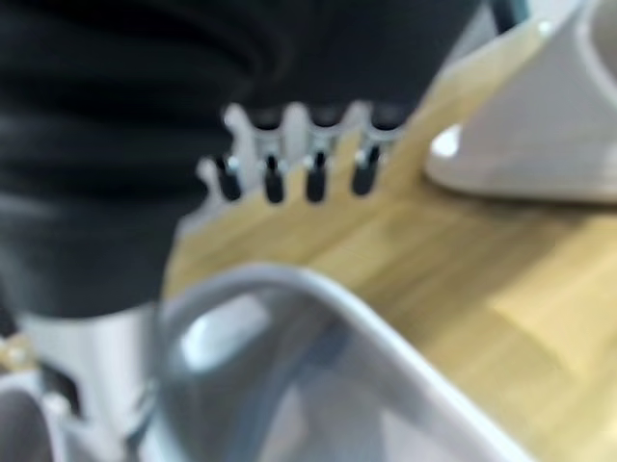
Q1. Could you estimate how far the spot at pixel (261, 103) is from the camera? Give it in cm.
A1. about 6.9 centimetres

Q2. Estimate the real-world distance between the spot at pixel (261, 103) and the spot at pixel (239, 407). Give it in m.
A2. about 0.115 metres

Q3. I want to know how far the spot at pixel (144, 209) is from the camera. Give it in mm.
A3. about 57 millimetres

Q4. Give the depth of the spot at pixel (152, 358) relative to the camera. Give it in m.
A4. about 0.079 metres

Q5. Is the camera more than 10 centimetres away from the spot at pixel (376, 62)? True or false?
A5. false

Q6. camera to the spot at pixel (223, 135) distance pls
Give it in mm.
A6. about 58 millimetres

